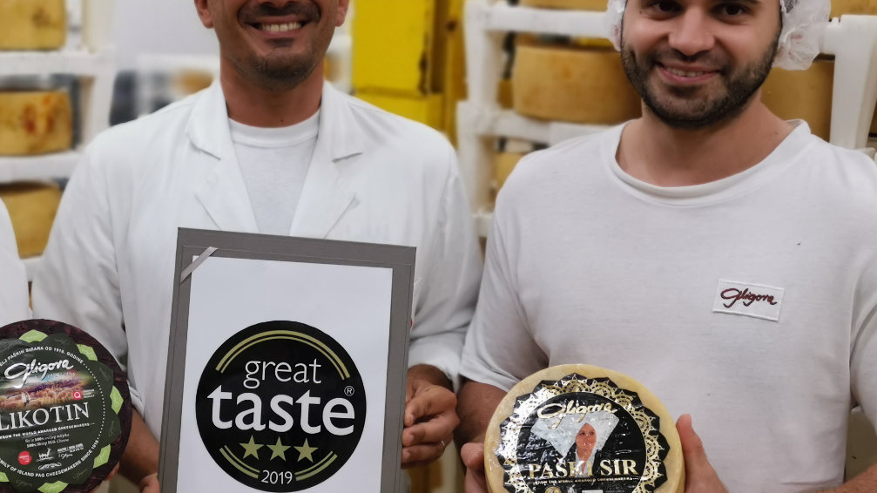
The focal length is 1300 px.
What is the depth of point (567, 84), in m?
1.615
